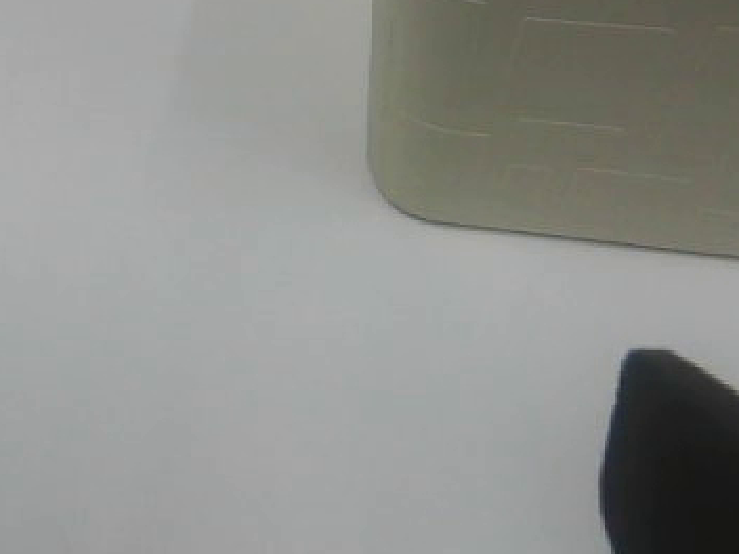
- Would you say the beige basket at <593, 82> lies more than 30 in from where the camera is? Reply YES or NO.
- NO
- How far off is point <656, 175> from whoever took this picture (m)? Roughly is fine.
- 0.39 m.
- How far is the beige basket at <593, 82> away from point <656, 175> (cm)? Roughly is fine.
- 6 cm
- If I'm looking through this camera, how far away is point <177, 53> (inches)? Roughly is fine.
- Somewhere near 19 in.
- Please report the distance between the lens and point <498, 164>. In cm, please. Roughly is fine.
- Approximately 40 cm.
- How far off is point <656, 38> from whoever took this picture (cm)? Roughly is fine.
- Somewhere near 33 cm.
